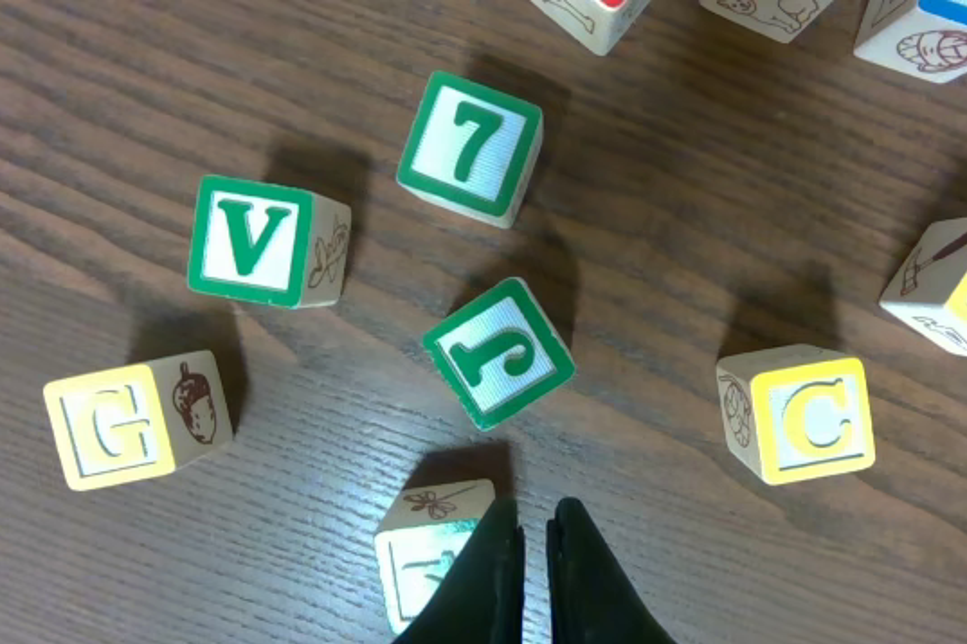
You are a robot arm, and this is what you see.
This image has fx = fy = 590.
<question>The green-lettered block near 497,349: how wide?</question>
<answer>Roughly 3.0 cm.</answer>
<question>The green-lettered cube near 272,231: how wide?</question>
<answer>Roughly 3.9 cm.</answer>
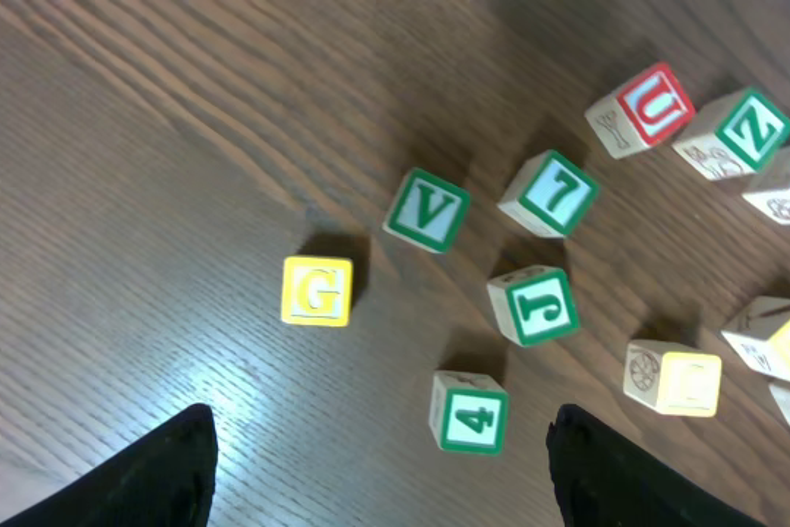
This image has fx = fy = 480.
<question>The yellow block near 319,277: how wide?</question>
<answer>Roughly 3.0 cm.</answer>
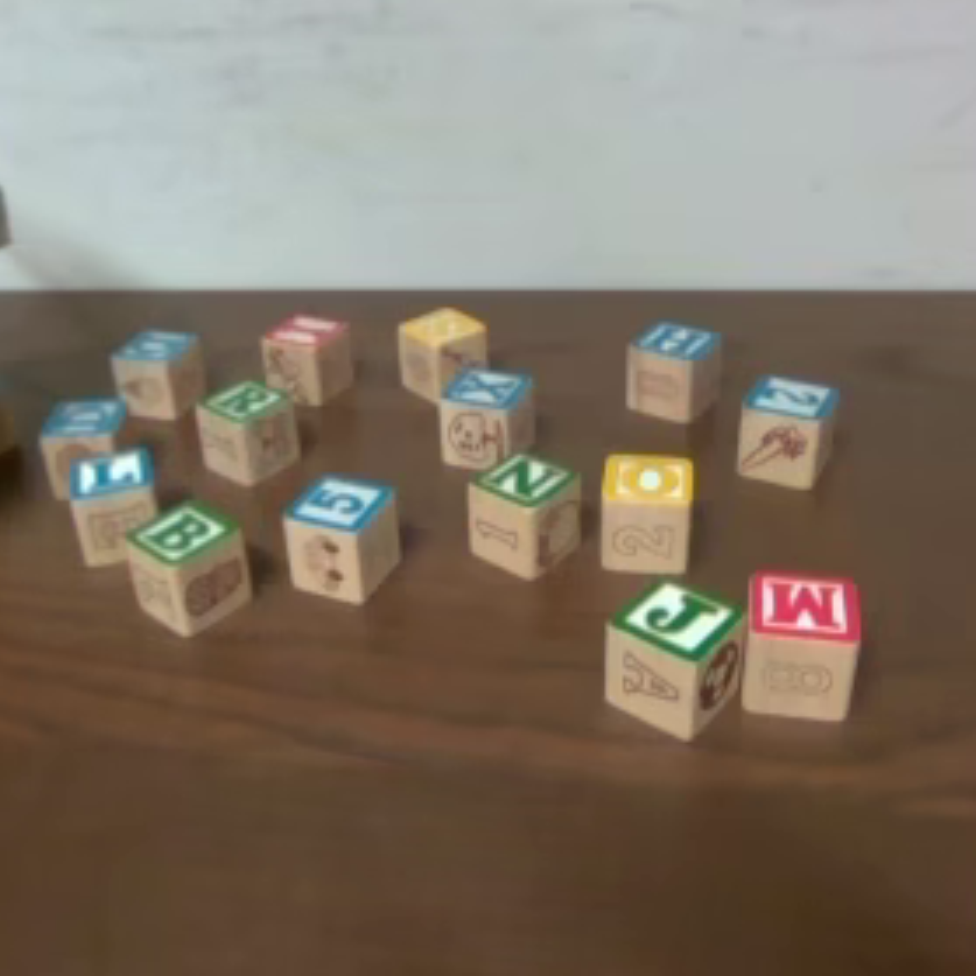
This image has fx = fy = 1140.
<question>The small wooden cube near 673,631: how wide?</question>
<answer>Roughly 4.2 cm.</answer>
